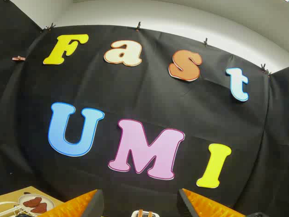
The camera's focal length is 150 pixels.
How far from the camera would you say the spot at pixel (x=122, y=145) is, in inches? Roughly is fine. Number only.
28

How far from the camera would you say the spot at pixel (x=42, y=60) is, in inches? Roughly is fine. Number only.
33

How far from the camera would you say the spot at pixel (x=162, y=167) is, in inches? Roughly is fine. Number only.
28

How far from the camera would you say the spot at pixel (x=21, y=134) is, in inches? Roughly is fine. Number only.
28

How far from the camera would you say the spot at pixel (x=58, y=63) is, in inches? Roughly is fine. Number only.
33

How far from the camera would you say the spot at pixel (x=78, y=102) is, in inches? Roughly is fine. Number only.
30

